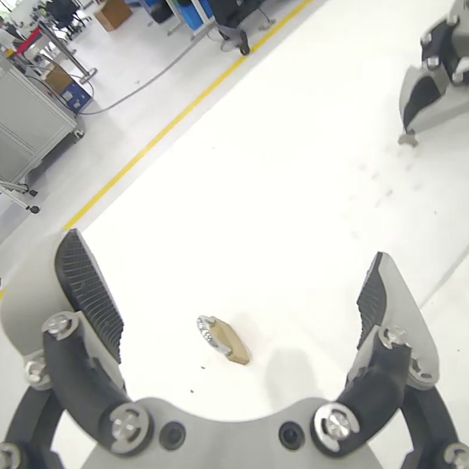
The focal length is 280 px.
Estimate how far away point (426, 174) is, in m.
0.265
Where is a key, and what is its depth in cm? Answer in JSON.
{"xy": [408, 138], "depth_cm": 28.6}
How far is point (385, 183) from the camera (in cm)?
27.9
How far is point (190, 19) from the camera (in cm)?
277.7
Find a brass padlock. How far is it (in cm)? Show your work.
Position in the image: (224, 339)
Endpoints: (200, 315), (248, 363)
Size in the image = √((248 − 200)² + (363 − 315)²) = 68 px
Actual size ≈ 6.2 cm
Distance from the camera = focal length × actual size ÷ size in the image = 280 × 6.2 ÷ 68 = 25.5 cm
